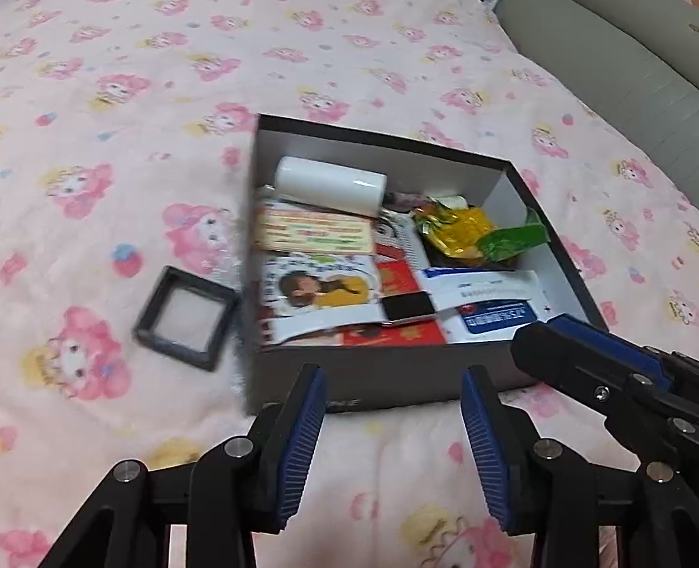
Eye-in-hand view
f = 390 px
Query: i need the depth for the spot at pixel (x=663, y=133)
[1] 1350 millimetres
[2] 409 millimetres
[3] 609 millimetres
[4] 907 millimetres
Result: [3]
Query: What's the range from the camera to the spot at pixel (x=401, y=292)?
[1] 1080 millimetres
[2] 309 millimetres
[3] 578 millimetres
[4] 165 millimetres
Result: [2]
Query: Which object lies further away from the lens, the spot at pixel (x=60, y=302) or the spot at pixel (x=326, y=129)?
[1] the spot at pixel (x=60, y=302)
[2] the spot at pixel (x=326, y=129)
Result: [2]
